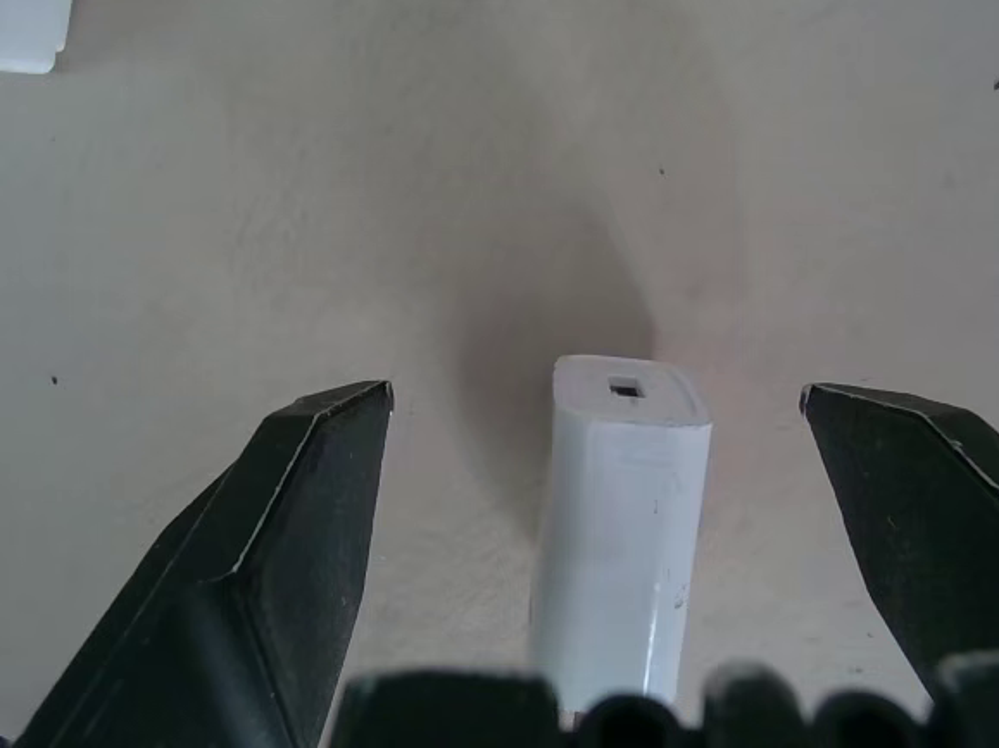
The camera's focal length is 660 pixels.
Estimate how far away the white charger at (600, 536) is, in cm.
9.7
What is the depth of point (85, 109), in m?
0.113
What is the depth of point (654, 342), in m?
0.121
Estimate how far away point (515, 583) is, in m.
0.129
